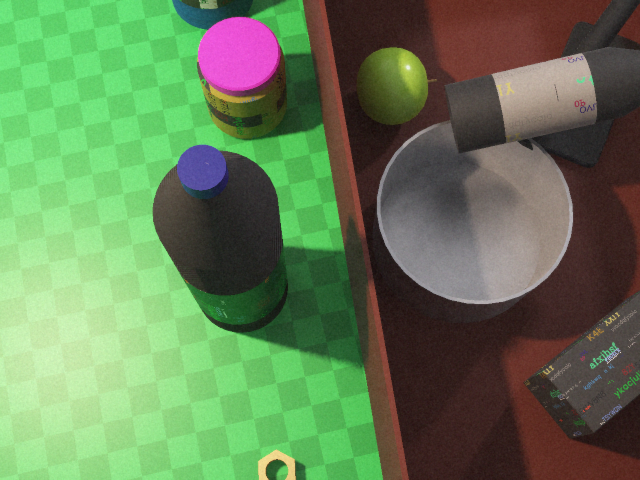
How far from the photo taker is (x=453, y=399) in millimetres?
786

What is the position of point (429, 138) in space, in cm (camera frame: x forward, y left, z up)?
(78.0, -10.0, 9.3)

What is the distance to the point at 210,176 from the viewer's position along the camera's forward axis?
20.42 inches

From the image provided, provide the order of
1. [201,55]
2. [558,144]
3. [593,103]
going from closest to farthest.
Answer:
[593,103]
[201,55]
[558,144]

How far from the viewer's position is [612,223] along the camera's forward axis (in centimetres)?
83.7

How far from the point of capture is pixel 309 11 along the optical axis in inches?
32.85

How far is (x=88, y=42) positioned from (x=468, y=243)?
44.4 cm

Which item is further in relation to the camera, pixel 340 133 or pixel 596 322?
pixel 596 322

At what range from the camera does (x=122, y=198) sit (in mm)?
843

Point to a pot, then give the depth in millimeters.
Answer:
(476, 215), 834 millimeters

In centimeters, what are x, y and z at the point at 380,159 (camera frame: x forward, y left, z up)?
(85.4, -6.0, 8.0)

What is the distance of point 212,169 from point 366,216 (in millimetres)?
336

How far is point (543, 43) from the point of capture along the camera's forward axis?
89.3cm

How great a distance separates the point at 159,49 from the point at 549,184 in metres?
0.420

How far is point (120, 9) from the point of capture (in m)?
0.904

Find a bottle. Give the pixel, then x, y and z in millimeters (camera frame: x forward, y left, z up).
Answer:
[224, 236], at (562, 63, 2)

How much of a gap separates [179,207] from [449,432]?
364 mm

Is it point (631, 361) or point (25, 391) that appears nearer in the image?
point (631, 361)

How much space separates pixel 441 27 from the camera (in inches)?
35.34
